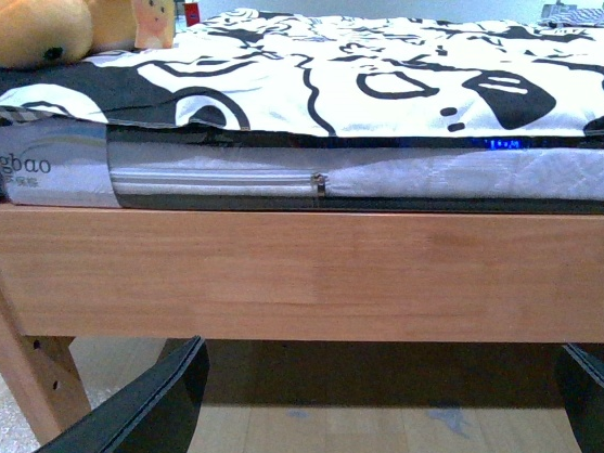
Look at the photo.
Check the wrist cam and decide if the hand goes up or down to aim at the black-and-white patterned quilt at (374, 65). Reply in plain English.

It's up.

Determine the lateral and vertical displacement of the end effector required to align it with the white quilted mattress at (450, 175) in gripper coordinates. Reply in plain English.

Go 3.6 inches right and 2.2 inches down.

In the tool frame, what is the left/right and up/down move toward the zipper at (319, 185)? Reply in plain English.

It's 1.2 inches left and 2.7 inches down in the gripper's frame.

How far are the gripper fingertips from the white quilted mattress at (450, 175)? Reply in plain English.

12.9 inches.

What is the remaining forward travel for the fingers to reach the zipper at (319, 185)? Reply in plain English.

Something like 12.3 inches.

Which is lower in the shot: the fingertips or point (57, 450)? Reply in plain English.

Point (57, 450) is lower in the shot.

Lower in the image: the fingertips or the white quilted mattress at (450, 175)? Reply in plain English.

In the image, the fingertips appear lower than the white quilted mattress at (450, 175).

